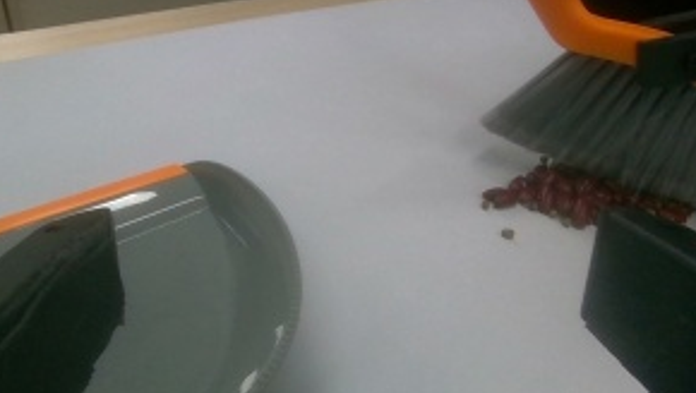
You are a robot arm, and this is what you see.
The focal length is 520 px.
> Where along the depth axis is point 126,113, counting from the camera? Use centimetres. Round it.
30
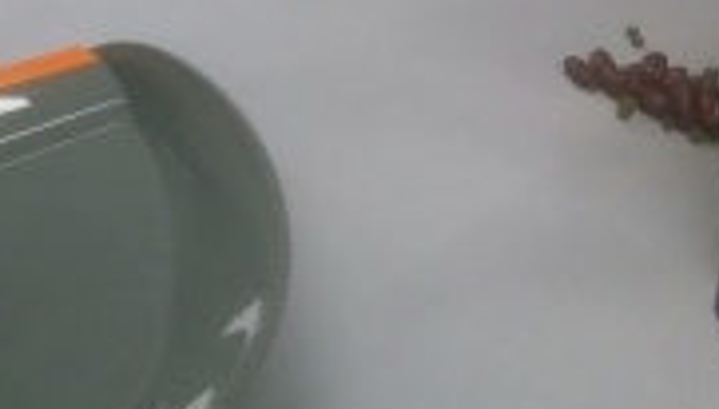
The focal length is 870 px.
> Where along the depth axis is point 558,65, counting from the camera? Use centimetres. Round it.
31
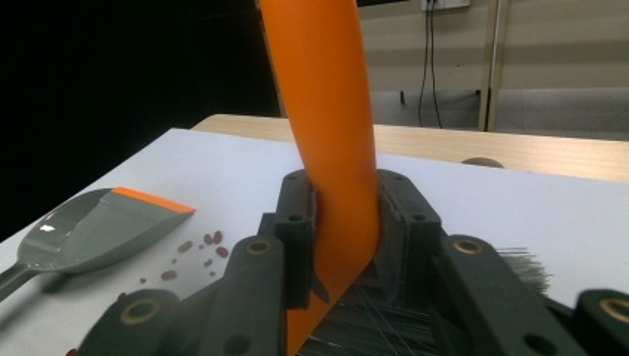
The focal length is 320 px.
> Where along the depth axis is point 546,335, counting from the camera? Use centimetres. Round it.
5
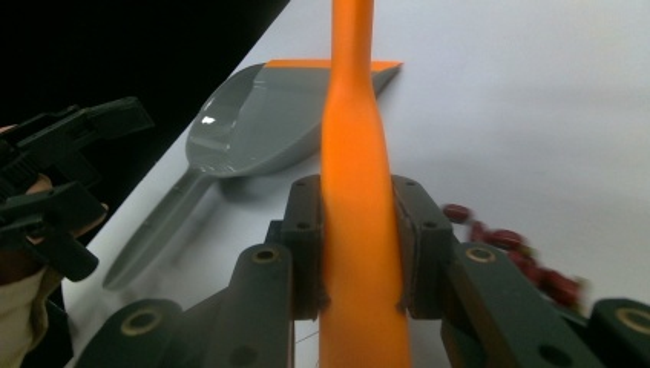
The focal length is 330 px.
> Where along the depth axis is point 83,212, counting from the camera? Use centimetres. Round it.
16
